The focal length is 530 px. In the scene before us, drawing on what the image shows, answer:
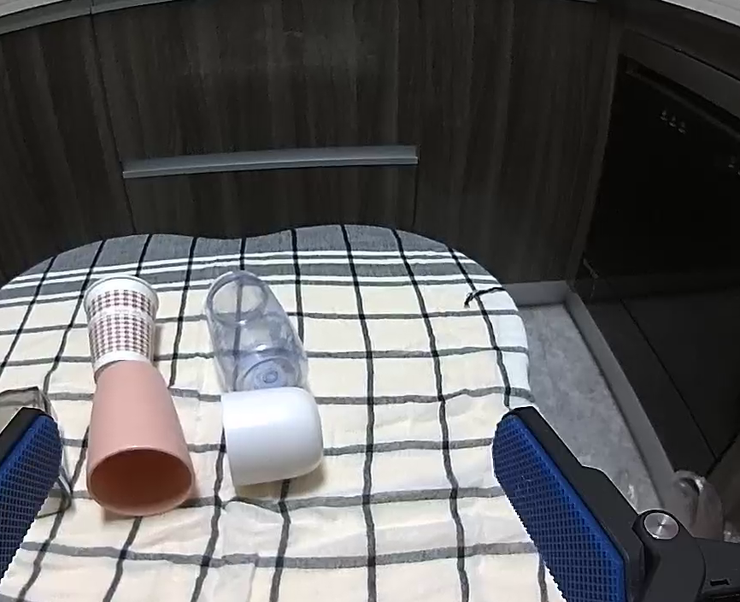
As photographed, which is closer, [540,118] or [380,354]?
[380,354]

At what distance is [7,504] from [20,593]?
0.30 metres

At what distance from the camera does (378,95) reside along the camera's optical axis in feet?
3.03

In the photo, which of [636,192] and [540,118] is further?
[540,118]

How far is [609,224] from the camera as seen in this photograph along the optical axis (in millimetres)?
1018

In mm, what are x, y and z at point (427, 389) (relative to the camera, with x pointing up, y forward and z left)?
(-75, 446, -50)

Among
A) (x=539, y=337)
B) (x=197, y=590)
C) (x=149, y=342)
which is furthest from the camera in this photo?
(x=539, y=337)

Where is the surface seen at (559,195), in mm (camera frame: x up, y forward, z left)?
(220, 1084, -420)

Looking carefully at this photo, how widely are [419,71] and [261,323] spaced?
637 millimetres

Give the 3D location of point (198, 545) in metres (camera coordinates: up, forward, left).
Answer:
(-0.169, 0.317, 0.109)

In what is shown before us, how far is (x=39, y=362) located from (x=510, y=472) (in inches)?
19.11

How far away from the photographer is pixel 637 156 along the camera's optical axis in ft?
2.88

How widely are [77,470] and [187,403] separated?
0.11 metres

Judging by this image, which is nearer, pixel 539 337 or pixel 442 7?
pixel 442 7

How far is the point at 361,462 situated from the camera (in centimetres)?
38.5

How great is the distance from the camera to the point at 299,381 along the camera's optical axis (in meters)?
0.43

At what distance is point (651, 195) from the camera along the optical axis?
0.85 m

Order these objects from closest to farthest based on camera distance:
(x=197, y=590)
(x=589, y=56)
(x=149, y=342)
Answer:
1. (x=197, y=590)
2. (x=149, y=342)
3. (x=589, y=56)

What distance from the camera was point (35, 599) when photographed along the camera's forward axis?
25.8 cm

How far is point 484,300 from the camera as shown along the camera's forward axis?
1.782 feet

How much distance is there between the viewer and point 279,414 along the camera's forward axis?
341mm

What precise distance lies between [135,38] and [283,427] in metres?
0.80

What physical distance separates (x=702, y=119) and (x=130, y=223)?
1103 mm
